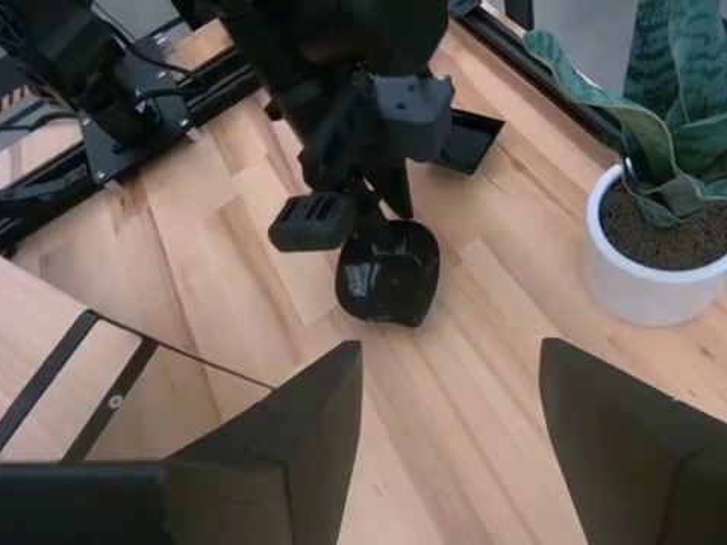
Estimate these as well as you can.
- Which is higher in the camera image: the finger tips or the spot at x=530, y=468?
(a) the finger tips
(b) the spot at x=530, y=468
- a
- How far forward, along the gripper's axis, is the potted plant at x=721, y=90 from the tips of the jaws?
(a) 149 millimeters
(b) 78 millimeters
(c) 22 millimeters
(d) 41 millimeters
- a
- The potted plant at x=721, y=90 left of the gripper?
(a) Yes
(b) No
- b
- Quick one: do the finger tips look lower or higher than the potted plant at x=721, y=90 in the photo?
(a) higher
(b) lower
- b
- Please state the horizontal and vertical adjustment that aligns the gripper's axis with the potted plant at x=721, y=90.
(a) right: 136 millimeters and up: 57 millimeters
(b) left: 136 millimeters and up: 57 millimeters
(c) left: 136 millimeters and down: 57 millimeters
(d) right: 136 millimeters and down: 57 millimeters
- a
